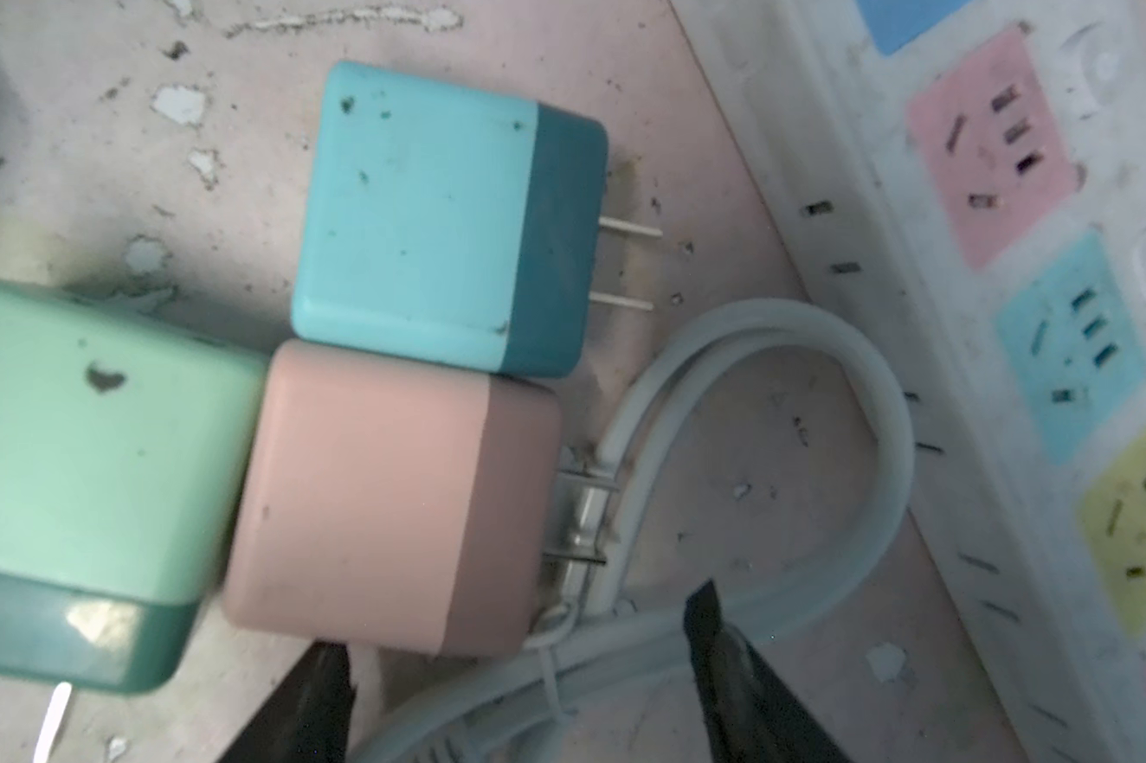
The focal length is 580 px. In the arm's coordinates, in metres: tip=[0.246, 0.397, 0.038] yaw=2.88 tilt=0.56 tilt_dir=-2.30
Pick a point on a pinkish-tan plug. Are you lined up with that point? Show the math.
Pinkish-tan plug: at (394, 493)
Where the gripper would land: (516, 653)
Gap right in the image ≈ -0.020 m
Gap up in the image ≈ 0.026 m
Image right, in the arm's axes = (cos(yaw), sin(yaw)) = (cos(2.88), sin(2.88)) = (-0.966, 0.259)
Image up, in the arm's axes = (-sin(yaw), cos(yaw)) = (-0.259, -0.966)
Move = gap right × image right + gap up × image up = -0.020 × (-0.966, 0.259) + 0.026 × (-0.259, -0.966) = (0.013, -0.030) m
Target = tip + move = (0.246, 0.397) + (0.013, -0.030) = (0.259, 0.367) m
Length of the move = √(0.013² + (-0.030)²) = 0.033 m
Lined up (within 0.02 m)? 0.033 ≥ 0.02, so no
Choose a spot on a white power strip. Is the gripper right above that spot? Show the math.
White power strip: at (1022, 322)
Where the gripper would land: (516, 653)
Gap right in the image ≈ 0.102 m
Gap up in the image ≈ 0.052 m
Image right, in the arm's axes = (cos(yaw), sin(yaw)) = (cos(2.88), sin(2.88)) = (-0.966, 0.259)
Image up, in the arm's axes = (-sin(yaw), cos(yaw)) = (-0.259, -0.966)
Move = gap right × image right + gap up × image up = 0.102 × (-0.966, 0.259) + 0.052 × (-0.259, -0.966) = (-0.112, -0.024) m
Target = tip + move = (0.246, 0.397) + (-0.112, -0.024) = (0.134, 0.373) m
Length of the move = √((-0.112)² + (-0.024)²) = 0.115 m
Lined up (within 0.02 m)? 0.115 ≥ 0.02, so no
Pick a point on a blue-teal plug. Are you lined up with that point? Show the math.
Blue-teal plug: at (447, 213)
Where the gripper would land: (516, 653)
Gap right in the image ≈ -0.012 m
Gap up in the image ≈ 0.066 m
Image right, in the arm's axes = (cos(yaw), sin(yaw)) = (cos(2.88), sin(2.88)) = (-0.966, 0.259)
Image up, in the arm's axes = (-sin(yaw), cos(yaw)) = (-0.259, -0.966)
Move = gap right × image right + gap up × image up = -0.012 × (-0.966, 0.259) + 0.066 × (-0.259, -0.966) = (-0.006, -0.067) m
Target = tip + move = (0.246, 0.397) + (-0.006, -0.067) = (0.240, 0.330) m
Length of the move = √((-0.006)² + (-0.067)²) = 0.067 m
Lined up (within 0.02 m)? 0.067 ≥ 0.02, so no
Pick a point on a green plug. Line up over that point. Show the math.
Green plug: at (50, 465)
Where the gripper would land: (516, 653)
Gap right in the image ≈ -0.064 m
Gap up in the image ≈ 0.031 m
Image right, in the arm's axes = (cos(yaw), sin(yaw)) = (cos(2.88), sin(2.88)) = (-0.966, 0.259)
Image up, in the arm's axes = (-sin(yaw), cos(yaw)) = (-0.259, -0.966)
Move = gap right × image right + gap up × image up = -0.064 × (-0.966, 0.259) + 0.031 × (-0.259, -0.966) = (0.054, -0.047) m
Target = tip + move = (0.246, 0.397) + (0.054, -0.047) = (0.300, 0.350) m
Length of the move = √(0.054² + (-0.047)²) = 0.072 m
Lined up before moving (within 0.02 m)? 0.072 ≥ 0.02, so no
